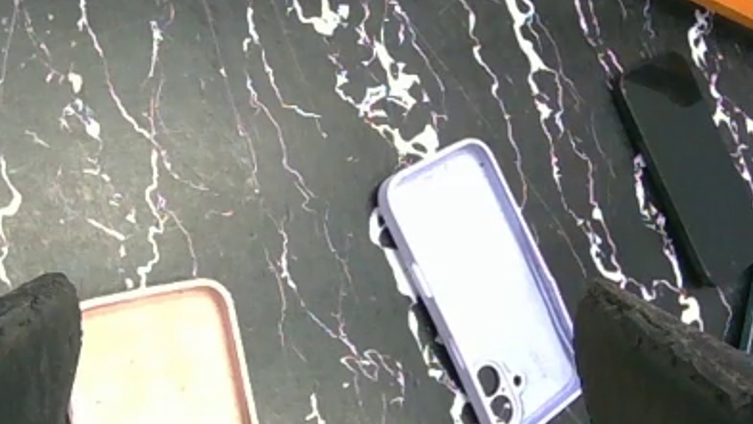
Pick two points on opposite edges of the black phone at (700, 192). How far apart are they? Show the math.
Real span ≈ 14.9 cm
Opposite edges: (645, 63), (736, 274)
Span in the image = √((736 − 645)² + (274 − 63)²) = 230 px
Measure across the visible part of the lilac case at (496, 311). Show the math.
Real span ≈ 15.2 cm
Opposite edges: (424, 160), (548, 420)
Span in the image = √((548 − 424)² + (420 − 160)²) = 288 px
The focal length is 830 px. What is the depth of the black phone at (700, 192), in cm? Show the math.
Depth = focal length × real span ÷ span in the image = 830 × 14.9 ÷ 230 = 53.8 cm
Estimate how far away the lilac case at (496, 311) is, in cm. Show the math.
Depth = focal length × real span ÷ span in the image = 830 × 15.2 ÷ 288 = 43.8 cm
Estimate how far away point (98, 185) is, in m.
0.359
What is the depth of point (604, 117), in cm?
50.9
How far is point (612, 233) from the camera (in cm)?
49.3
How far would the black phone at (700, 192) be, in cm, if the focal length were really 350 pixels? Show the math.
Depth = focal length × real span ÷ span in the image = 350 × 14.9 ÷ 230 = 22.7 cm
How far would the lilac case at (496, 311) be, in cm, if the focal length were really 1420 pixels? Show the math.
Depth = focal length × real span ÷ span in the image = 1420 × 15.2 ÷ 288 = 74.9 cm
